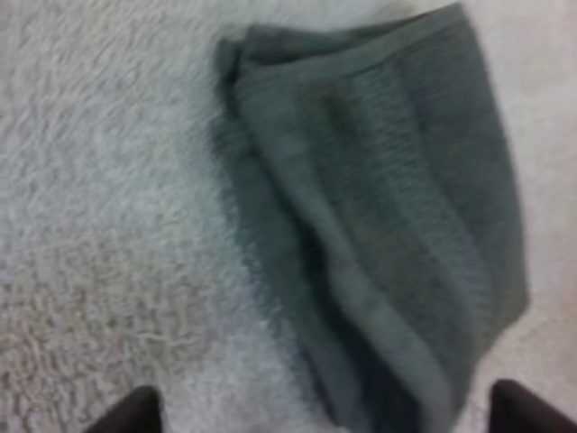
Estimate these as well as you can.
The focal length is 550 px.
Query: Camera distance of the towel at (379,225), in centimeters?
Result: approximately 13.7 cm
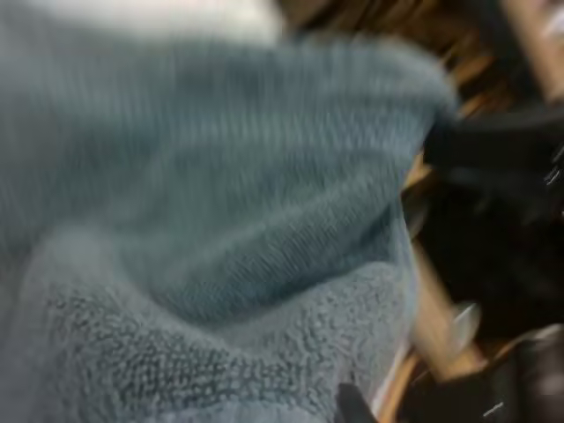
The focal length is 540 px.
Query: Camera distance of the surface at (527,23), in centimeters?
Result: approximately 71.8 cm
